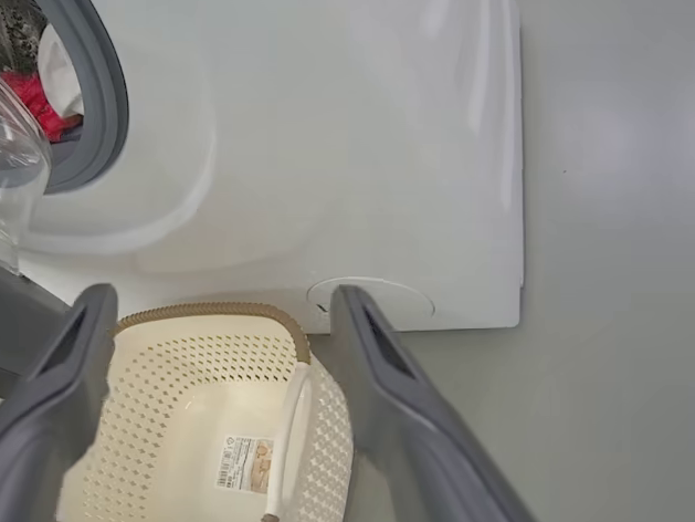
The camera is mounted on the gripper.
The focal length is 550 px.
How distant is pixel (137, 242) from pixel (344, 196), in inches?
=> 8.4 in
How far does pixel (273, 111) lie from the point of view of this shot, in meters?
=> 0.306 m
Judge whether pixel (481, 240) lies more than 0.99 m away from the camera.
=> no
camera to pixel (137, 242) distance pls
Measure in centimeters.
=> 46.7 cm
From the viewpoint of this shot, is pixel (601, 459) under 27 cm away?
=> no
